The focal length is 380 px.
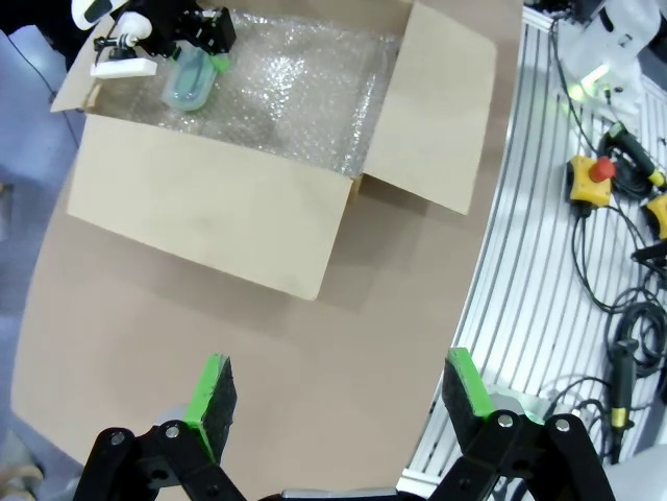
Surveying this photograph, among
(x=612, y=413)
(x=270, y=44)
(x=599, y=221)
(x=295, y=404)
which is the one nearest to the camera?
(x=295, y=404)

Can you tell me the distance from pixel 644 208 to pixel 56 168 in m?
2.093

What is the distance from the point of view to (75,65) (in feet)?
1.355

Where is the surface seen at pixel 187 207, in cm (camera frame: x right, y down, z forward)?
(-15.4, -5.1, 37.5)

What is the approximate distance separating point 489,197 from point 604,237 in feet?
1.189

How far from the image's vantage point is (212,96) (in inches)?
18.58

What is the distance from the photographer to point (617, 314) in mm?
576

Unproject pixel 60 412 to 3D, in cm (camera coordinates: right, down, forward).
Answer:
(-40.5, 23.3, 42.3)

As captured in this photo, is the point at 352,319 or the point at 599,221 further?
the point at 599,221

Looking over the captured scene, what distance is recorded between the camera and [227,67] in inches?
18.71

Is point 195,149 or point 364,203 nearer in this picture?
point 195,149

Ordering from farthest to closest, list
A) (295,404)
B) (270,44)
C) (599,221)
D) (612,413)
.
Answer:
(599,221), (612,413), (270,44), (295,404)

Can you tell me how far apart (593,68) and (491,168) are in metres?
0.448

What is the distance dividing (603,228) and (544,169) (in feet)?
0.567

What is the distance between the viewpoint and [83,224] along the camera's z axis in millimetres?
458

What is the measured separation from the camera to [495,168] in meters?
0.467

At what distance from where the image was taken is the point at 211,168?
0.370m

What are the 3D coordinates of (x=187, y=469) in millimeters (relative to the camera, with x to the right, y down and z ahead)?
(-38, 55, 82)

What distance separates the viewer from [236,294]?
1.466ft

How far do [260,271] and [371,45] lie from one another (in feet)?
1.140

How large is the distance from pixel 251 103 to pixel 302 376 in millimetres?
355

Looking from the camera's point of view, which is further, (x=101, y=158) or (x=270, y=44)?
(x=270, y=44)

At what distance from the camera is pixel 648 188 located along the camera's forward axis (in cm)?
60.5
